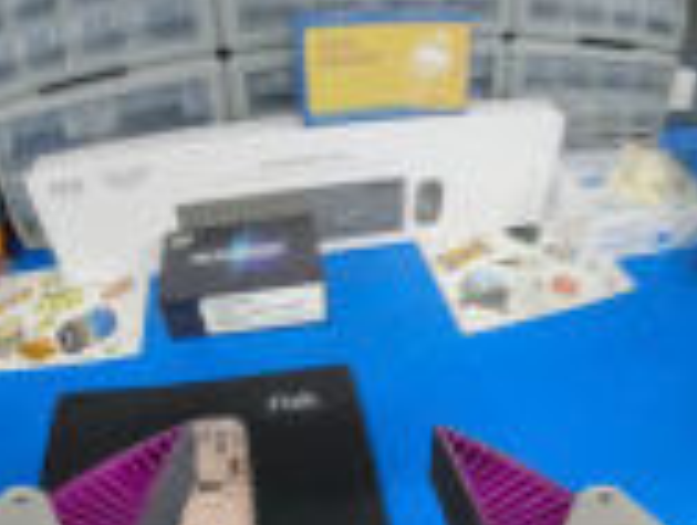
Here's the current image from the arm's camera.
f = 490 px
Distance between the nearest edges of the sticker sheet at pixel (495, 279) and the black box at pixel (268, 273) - 11 centimeters
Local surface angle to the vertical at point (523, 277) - 88°
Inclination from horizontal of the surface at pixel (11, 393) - 0°
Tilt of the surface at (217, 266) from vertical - 87°
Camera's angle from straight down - 49°
